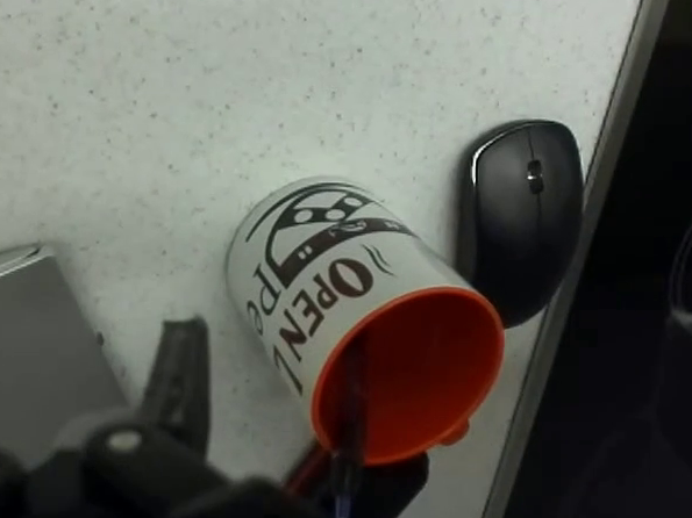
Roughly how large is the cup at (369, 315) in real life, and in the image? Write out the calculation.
True size ≈ 12.5 cm
Endpoints: (290, 185), (447, 442)
Size in pixels = √((447 − 290)² + (442 − 185)²) = 301 px
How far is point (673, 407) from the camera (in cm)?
15.6
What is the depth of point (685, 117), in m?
0.440
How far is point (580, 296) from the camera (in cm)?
47.8
